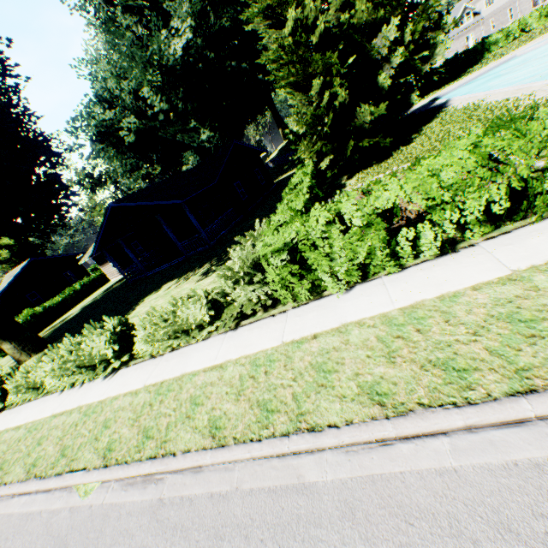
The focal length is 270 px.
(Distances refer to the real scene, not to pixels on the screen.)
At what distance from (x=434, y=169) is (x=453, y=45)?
6546 centimetres

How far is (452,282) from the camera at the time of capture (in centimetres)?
461

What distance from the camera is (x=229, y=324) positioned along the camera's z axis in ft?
23.0

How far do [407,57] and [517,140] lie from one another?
31150mm

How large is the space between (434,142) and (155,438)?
15.3 metres

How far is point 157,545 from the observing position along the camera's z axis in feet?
11.4

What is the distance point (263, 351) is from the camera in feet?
18.5

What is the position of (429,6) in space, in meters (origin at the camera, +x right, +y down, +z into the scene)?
(14.58, -25.10, 25.70)

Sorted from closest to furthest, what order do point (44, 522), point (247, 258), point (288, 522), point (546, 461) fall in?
1. point (546, 461)
2. point (288, 522)
3. point (44, 522)
4. point (247, 258)

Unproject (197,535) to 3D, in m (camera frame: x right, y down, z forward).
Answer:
(-0.93, 3.19, 3.34)

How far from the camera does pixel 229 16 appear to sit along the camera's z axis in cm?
2680

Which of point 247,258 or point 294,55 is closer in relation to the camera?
point 247,258

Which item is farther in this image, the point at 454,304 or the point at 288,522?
the point at 454,304

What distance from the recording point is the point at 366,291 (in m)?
5.60

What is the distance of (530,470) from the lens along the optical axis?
7.86 feet

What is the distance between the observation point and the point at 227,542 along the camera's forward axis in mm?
3109

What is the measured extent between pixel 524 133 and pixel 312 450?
5580 mm

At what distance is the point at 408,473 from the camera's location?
2.81 m

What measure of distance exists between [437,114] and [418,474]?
22.5m

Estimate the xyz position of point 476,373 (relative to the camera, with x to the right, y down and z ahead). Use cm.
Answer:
(235, 116, 318)

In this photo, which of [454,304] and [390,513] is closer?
[390,513]

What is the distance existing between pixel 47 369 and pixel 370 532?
11330 mm

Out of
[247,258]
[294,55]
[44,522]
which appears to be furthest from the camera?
[294,55]
